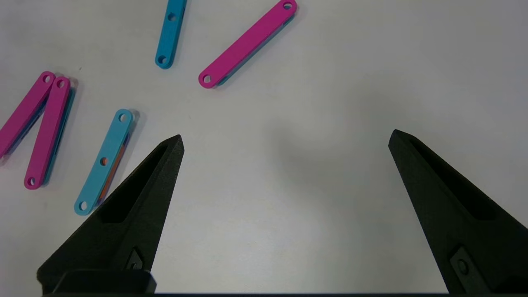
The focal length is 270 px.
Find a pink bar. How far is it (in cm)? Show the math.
Position in the image: (55, 105)
Endpoints: (31, 189), (64, 77)
Size in pixels = sqrt((64 - 31)^2 + (189 - 77)^2) = 117 px
True size ≈ 12.8 cm
Distance = focal length * true size / size in pixels = 270 * 12.8 / 117 = 29.5 cm
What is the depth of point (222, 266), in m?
0.260
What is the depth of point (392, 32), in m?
0.270
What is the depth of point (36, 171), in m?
0.289
